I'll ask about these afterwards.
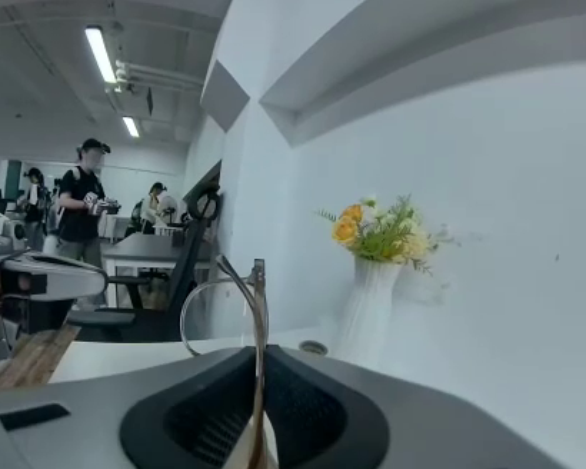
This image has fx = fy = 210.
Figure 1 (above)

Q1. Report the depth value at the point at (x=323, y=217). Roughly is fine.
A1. 636 mm

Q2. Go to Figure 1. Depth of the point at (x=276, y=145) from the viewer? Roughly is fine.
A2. 797 mm

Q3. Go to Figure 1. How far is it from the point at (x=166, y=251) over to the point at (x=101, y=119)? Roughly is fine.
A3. 4620 mm

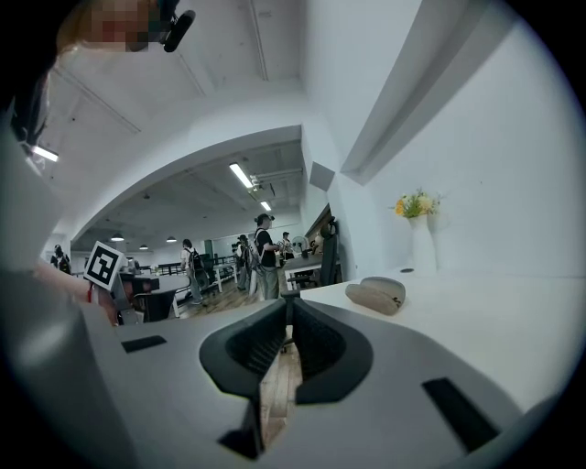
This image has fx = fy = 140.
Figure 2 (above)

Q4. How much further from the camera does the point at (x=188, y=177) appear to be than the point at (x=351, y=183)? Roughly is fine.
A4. 2001 mm

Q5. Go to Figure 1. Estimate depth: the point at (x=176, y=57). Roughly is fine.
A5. 2200 mm

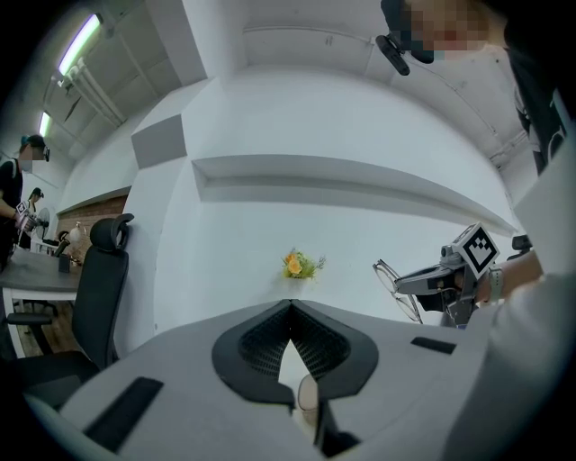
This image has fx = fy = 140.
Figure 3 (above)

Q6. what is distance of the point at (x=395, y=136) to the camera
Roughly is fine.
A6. 601 mm

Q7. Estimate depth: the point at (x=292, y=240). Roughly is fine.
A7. 608 mm

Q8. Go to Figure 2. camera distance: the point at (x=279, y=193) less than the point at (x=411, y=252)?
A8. no

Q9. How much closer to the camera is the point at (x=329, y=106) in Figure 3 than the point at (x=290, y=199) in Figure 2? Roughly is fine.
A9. 4075 mm

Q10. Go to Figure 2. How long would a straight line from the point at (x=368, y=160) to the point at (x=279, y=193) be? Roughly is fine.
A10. 4025 mm

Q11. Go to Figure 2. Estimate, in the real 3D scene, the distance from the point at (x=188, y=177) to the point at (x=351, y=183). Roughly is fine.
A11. 3903 mm

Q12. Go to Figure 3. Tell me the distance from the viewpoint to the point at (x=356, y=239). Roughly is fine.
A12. 612 mm

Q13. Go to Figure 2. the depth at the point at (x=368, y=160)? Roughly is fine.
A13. 832 mm

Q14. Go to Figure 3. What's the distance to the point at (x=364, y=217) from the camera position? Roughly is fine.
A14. 640 mm

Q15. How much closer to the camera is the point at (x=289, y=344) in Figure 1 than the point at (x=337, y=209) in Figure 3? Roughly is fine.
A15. 174 mm

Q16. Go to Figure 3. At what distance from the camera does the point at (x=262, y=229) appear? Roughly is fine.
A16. 622 mm

